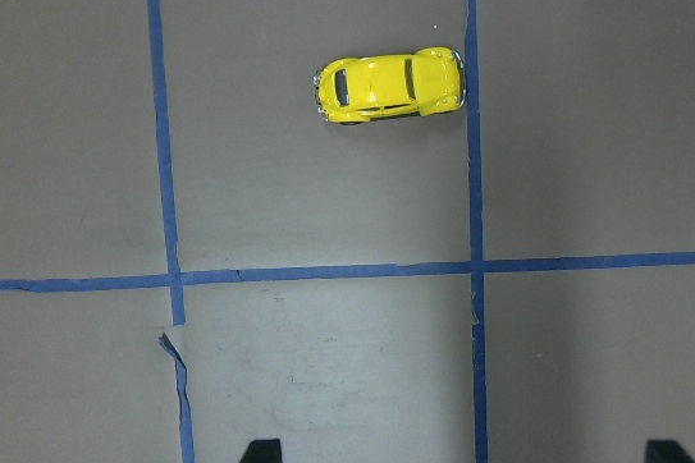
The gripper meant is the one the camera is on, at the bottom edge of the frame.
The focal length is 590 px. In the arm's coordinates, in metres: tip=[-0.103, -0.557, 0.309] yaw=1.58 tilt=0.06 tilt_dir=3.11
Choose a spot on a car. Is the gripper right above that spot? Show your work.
Car: at (371, 88)
Spot straight below the gripper: (431, 292)
Error right in the image ≈ -0.040 m
Error up in the image ≈ 0.153 m
Image right, in the arm's axes = (cos(yaw), sin(yaw)) = (cos(1.58), sin(1.58)) = (-0.009, 1.000)
Image up, in the arm's axes = (-sin(yaw), cos(yaw)) = (-1.000, -0.009)
Move = error right · image right + error up · image up = -0.040 · (-0.009, 1.000) + 0.153 · (-1.000, -0.009) = (-0.153, -0.041) m
New position = tip + move = (-0.103, -0.557) + (-0.153, -0.041) = (-0.256, -0.598) m
Length of the move = √((-0.153)² + (-0.041)²) = 0.158 m
Lined up (within 0.02 m)? 0.158 ≥ 0.02, so no
